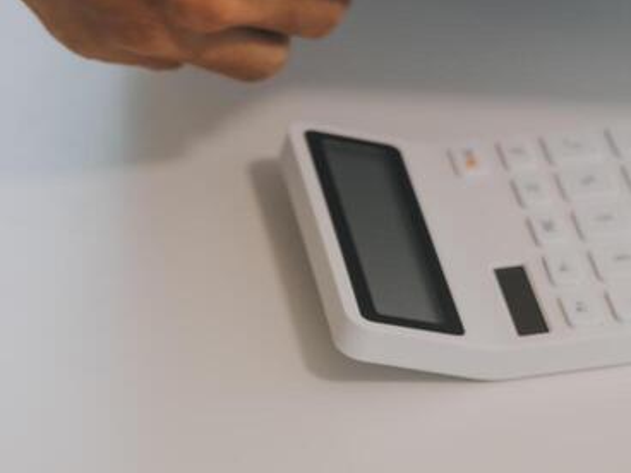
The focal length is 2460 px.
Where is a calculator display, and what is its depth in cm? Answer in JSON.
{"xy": [383, 235], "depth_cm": 62.9}
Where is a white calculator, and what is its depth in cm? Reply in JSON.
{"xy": [578, 244], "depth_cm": 63.1}
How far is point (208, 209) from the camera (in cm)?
65.9
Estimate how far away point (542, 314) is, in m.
0.62
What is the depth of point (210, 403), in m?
0.61
